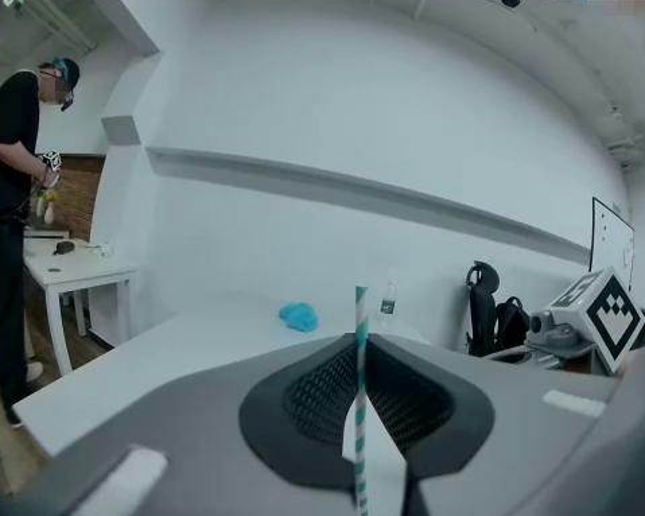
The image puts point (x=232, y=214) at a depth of 1209mm.
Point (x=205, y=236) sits 1221mm from the camera.
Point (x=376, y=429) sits 354mm from the camera.
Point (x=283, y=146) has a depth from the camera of 1023mm.
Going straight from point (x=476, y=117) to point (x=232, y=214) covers 1782mm.
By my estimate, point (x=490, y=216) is 1102mm from the camera.
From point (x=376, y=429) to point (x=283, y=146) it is 1223mm.
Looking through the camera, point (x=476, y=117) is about 977mm away.
